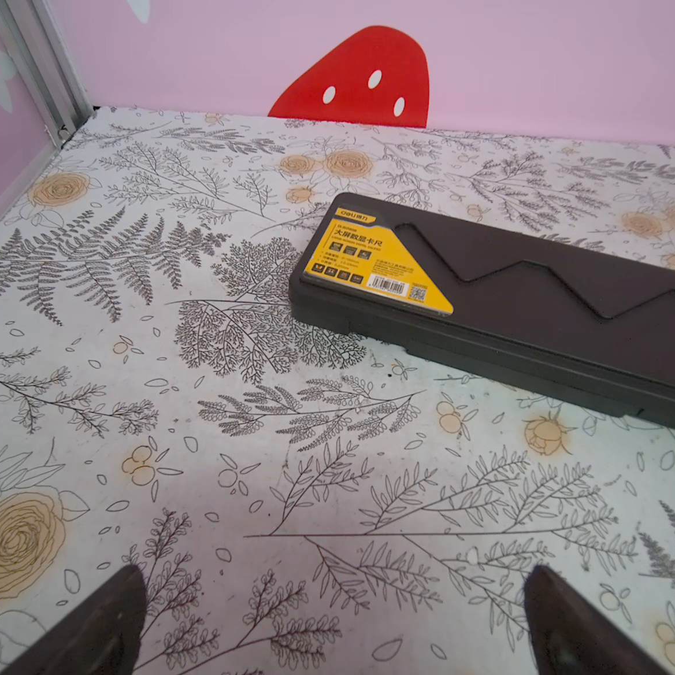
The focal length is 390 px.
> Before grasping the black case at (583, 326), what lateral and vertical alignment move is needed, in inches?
4.8 in to the right / 0.7 in up
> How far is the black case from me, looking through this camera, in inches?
7.5 in
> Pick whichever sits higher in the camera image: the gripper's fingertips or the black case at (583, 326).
the black case at (583, 326)
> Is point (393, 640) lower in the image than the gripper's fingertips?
yes
